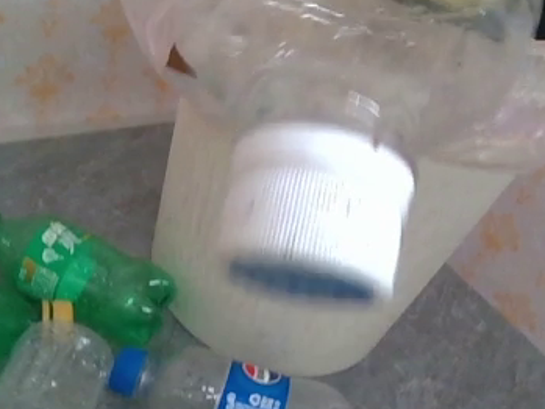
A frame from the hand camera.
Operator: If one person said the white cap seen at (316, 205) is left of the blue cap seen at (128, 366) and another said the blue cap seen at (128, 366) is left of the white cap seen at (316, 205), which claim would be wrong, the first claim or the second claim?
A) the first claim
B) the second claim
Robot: A
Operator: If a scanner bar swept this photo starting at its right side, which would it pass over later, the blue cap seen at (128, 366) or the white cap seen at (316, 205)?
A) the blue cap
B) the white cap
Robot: A
